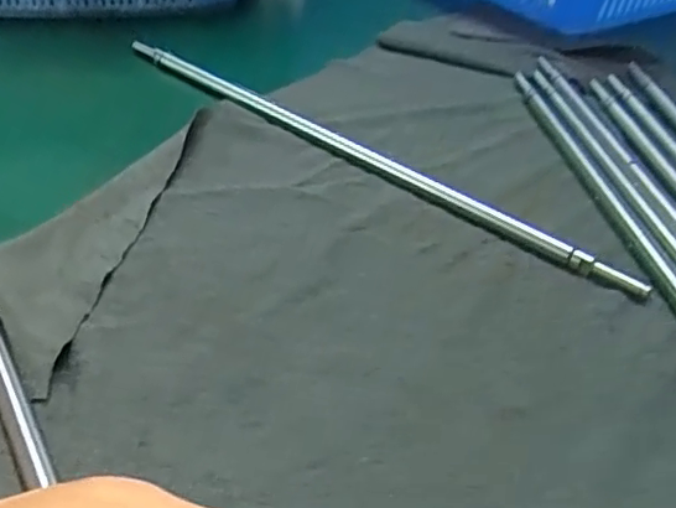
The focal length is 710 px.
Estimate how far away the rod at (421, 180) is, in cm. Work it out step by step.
Endpoints: (130, 46), (650, 295)
True size ≈ 24.3 cm
Apparent size = √((650 − 130)² + (295 − 46)²) = 577 px
Depth = focal length × true size ÷ apparent size = 710 × 24.3 ÷ 577 = 29.9 cm
